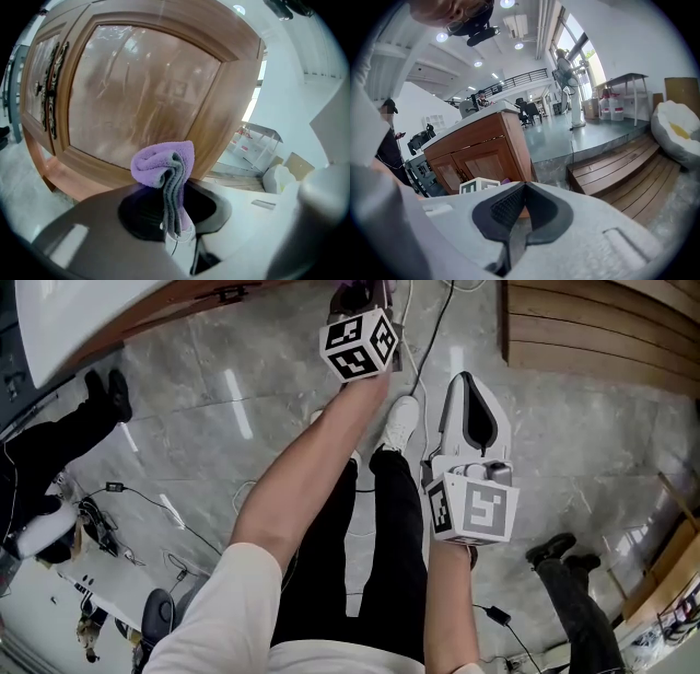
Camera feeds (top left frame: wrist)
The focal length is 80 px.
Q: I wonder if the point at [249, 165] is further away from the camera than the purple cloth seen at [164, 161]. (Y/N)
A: Y
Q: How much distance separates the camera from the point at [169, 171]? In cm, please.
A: Roughly 8.2 centimeters from the viewpoint.
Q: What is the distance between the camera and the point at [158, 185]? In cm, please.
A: Maybe 7.6 centimeters.
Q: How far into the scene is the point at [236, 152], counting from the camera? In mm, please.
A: It's 1552 millimeters away.
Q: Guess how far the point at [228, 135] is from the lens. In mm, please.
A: Roughly 105 millimeters.
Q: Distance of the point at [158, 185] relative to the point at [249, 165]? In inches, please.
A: Estimated: 72.9 inches.
